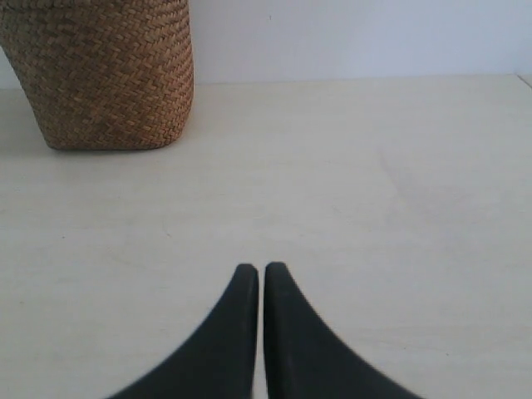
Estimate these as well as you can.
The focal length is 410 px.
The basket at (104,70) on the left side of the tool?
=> Yep.
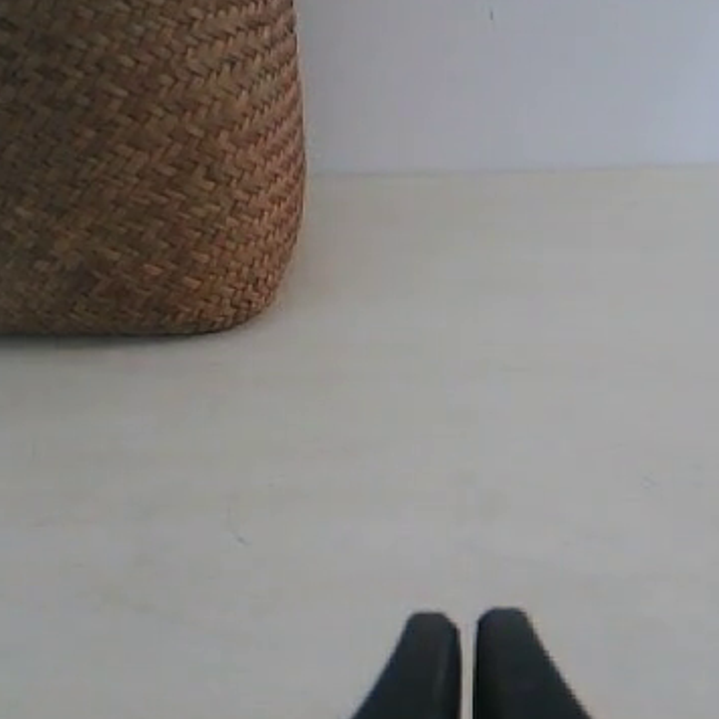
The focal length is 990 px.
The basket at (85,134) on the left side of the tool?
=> Yep.
